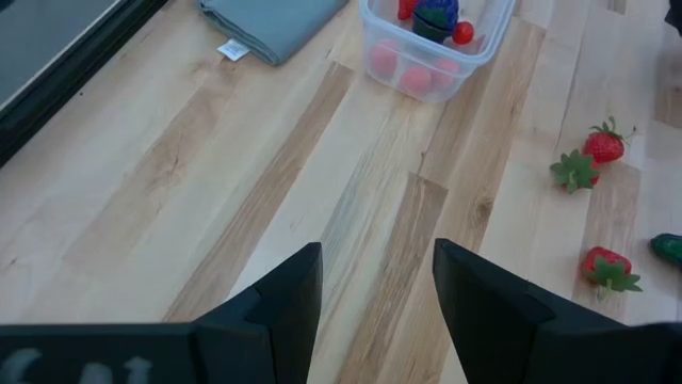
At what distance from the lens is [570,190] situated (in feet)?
1.058

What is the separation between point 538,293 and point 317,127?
288mm

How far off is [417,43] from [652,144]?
0.295 m

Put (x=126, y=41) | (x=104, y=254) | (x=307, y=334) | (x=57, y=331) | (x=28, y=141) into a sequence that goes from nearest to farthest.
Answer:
(x=57, y=331) → (x=307, y=334) → (x=104, y=254) → (x=28, y=141) → (x=126, y=41)

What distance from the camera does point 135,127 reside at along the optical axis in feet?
1.037

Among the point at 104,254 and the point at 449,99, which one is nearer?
the point at 104,254

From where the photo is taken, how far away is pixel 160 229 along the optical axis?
0.284 metres

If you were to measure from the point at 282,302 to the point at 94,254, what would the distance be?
0.279 metres

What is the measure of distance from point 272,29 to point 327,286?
264mm

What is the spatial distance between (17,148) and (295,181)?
0.793 ft

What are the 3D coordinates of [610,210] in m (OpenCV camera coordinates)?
(0.258, 0.014, 0.332)

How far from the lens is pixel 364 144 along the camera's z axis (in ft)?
1.094

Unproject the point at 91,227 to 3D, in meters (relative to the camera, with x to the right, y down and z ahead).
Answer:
(-0.207, 0.026, 0.279)

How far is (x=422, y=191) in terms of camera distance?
1.051ft

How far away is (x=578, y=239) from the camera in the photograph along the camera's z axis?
1.040 ft

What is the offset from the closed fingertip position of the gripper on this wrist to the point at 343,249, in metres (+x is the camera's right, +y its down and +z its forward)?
(-0.011, 0.026, 0.183)

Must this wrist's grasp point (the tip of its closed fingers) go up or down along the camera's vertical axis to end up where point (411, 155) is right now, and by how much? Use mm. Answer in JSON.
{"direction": "up", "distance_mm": 58}

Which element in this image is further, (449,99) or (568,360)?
(449,99)

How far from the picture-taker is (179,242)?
0.923 feet

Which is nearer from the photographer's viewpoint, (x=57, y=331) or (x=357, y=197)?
(x=57, y=331)

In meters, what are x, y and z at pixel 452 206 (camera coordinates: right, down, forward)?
(0.099, 0.010, 0.318)

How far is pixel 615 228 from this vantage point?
12.80 inches

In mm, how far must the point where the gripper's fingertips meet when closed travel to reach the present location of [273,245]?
193

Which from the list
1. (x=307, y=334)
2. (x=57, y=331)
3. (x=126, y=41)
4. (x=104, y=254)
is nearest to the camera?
(x=57, y=331)

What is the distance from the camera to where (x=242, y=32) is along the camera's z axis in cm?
34.6

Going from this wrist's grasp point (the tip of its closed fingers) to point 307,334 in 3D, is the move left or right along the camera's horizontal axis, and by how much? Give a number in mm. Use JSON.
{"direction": "left", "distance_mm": 19}

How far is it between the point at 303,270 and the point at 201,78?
323 mm
